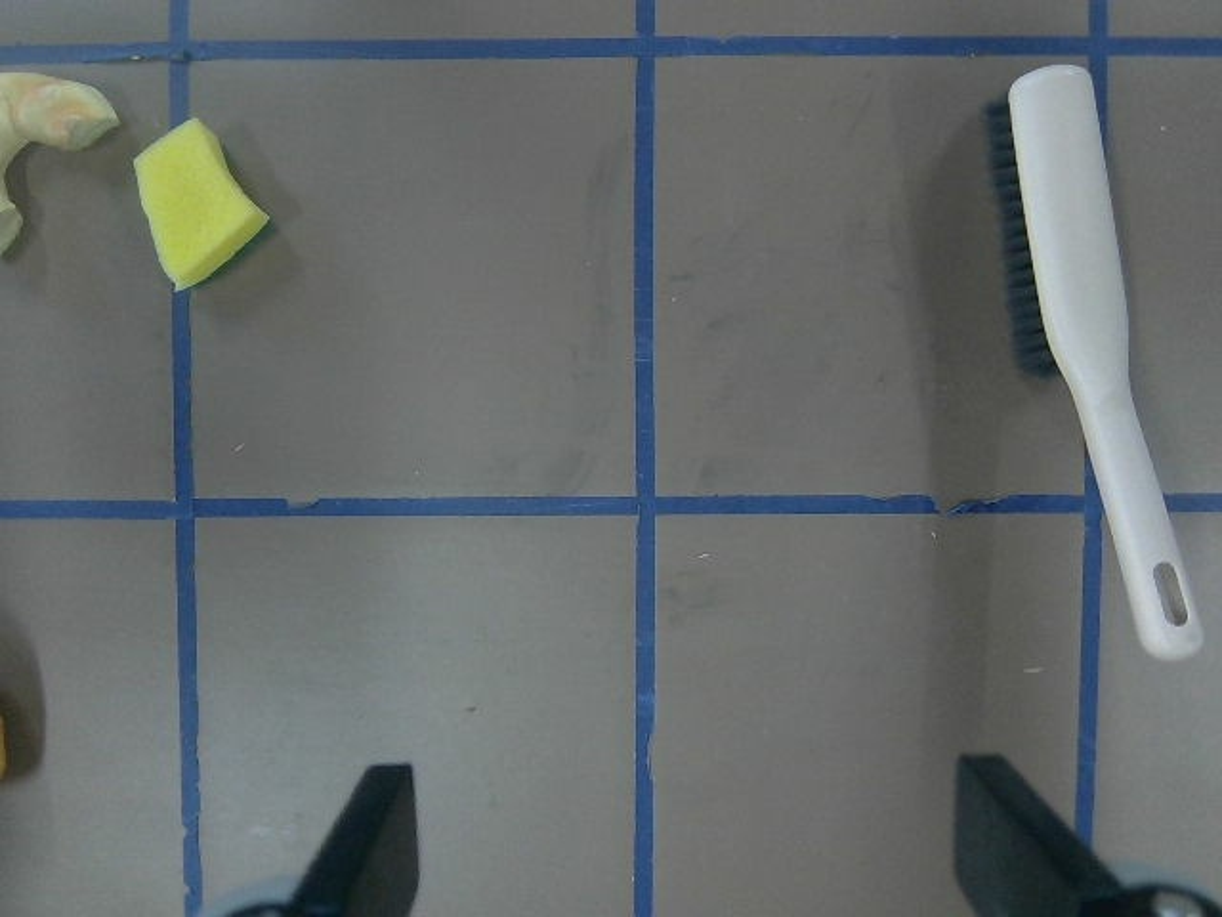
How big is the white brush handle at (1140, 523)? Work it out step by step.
Physical size ~ 11.9 cm
Opposite edges: (1106, 397), (1177, 657)
Size in pixels = sqrt((1177 - 1106)**2 + (657 - 397)**2) = 270 px
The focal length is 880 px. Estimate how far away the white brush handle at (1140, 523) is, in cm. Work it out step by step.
Distance from the camera = focal length * physical size / size in pixels = 880 * 11.9 / 270 = 38.8 cm
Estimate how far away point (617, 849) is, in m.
0.48
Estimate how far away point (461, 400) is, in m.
0.47
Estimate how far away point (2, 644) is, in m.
0.47
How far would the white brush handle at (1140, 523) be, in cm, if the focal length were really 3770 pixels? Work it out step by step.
Distance from the camera = focal length * physical size / size in pixels = 3770 * 11.9 / 270 = 166.2 cm
